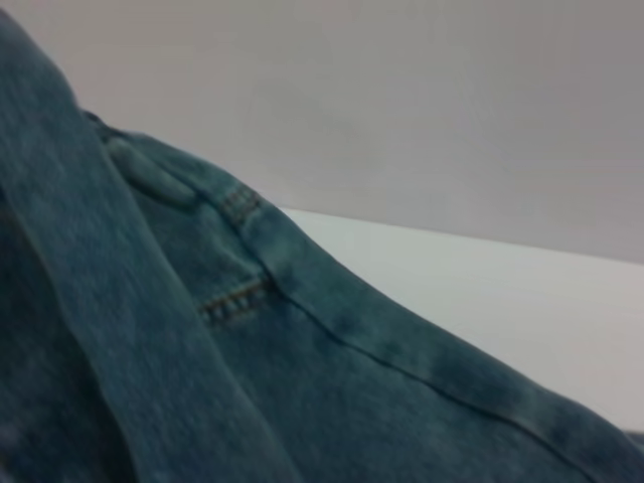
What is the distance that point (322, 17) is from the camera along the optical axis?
13.94 inches

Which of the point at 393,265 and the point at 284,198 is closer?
the point at 393,265

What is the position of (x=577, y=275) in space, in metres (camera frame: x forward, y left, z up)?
(0.351, -0.142, -0.018)

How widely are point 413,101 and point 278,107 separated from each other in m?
0.10

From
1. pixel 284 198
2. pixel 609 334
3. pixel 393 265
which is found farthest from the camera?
pixel 284 198

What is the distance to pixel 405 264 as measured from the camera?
1.260 ft

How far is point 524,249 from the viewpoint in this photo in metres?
0.38

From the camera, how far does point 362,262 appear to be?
39.3cm

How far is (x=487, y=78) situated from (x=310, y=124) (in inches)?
4.88

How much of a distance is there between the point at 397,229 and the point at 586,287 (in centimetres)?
12.8

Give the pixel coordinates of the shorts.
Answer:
(200, 352)

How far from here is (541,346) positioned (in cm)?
30.5

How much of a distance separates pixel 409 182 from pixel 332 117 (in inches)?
2.57

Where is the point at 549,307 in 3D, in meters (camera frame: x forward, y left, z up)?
(0.330, -0.119, -0.035)

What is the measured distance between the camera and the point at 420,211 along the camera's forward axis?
40.7cm

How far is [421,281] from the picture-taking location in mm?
367

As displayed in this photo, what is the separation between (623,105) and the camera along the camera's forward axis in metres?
0.31

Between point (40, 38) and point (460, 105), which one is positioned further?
point (40, 38)

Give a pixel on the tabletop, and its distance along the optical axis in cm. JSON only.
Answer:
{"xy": [482, 291], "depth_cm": 35.0}
